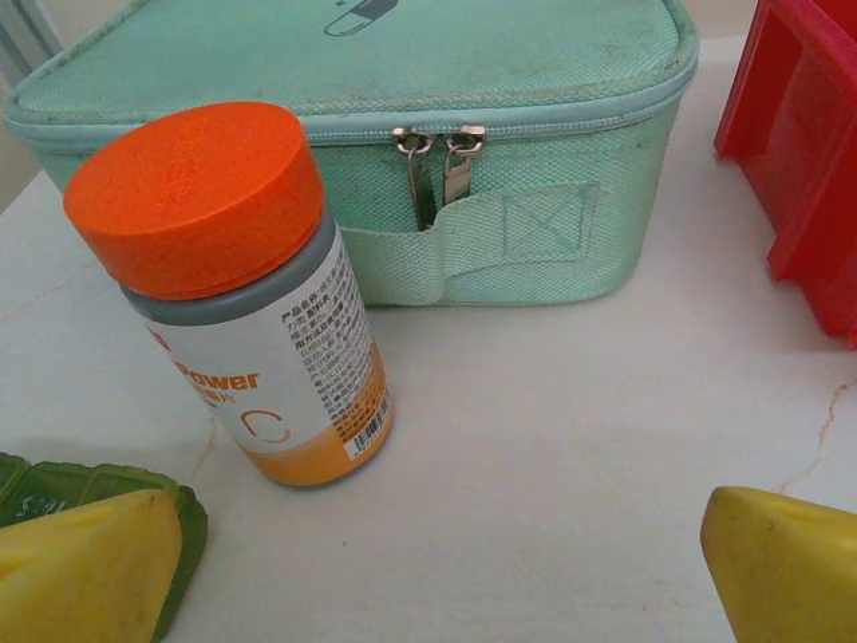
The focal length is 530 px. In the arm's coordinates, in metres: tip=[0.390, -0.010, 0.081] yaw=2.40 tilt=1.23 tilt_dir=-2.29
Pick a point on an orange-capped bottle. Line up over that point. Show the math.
Orange-capped bottle: at (235, 288)
Where the gripper would land: (461, 625)
Offset right in the picture ≈ -0.039 m
Offset up in the picture ≈ 0.041 m
Picture right, in the arm's axes = (cos(yaw), sin(yaw)) = (cos(2.40), sin(2.40)) = (-0.737, 0.675)
Picture up, in the arm's axes = (-sin(yaw), cos(yaw)) = (-0.675, -0.737)
Move = offset right × picture right + offset up × picture up = -0.039 × (-0.737, 0.675) + 0.041 × (-0.675, -0.737) = (0.001, -0.057) m
New position = tip + move = (0.390, -0.010) + (0.001, -0.057) = (0.391, -0.067) m
Length of the move = √(0.001² + (-0.057)²) = 0.057 m
Already lined up (within 0.02 m)? 0.057 ≥ 0.02, so no
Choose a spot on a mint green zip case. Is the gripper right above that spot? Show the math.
Mint green zip case: at (402, 134)
Where the gripper would land: (461, 625)
Offset right in the picture ≈ -0.007 m
Offset up in the picture ≈ 0.110 m
Picture right, in the arm's axes = (cos(yaw), sin(yaw)) = (cos(2.40), sin(2.40)) = (-0.737, 0.675)
Picture up, in the arm's axes = (-sin(yaw), cos(yaw)) = (-0.675, -0.737)
Move = offset right × picture right + offset up × picture up = -0.007 × (-0.737, 0.675) + 0.110 × (-0.675, -0.737) = (-0.069, -0.086) m
New position = tip + move = (0.390, -0.010) + (-0.069, -0.086) = (0.321, -0.096) m
Length of the move = √((-0.069)² + (-0.086)²) = 0.110 m
Lined up (within 0.02 m)? 0.110 ≥ 0.02, so no
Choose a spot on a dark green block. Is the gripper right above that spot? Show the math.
Dark green block: at (40, 482)
Where the gripper would land: (461, 625)
Offset right in the picture ≈ -0.123 m
Offset up in the picture ≈ 0.035 m
Picture right, in the arm's axes = (cos(yaw), sin(yaw)) = (cos(2.40), sin(2.40)) = (-0.737, 0.675)
Picture up, in the arm's axes = (-sin(yaw), cos(yaw)) = (-0.675, -0.737)
Move = offset right × picture right + offset up × picture up = -0.123 × (-0.737, 0.675) + 0.035 × (-0.675, -0.737) = (0.067, -0.109) m
New position = tip + move = (0.390, -0.010) + (0.067, -0.109) = (0.457, -0.119) m
Length of the move = √(0.067² + (-0.109)²) = 0.128 m
Lined up (within 0.02 m)? 0.128 ≥ 0.02, so no
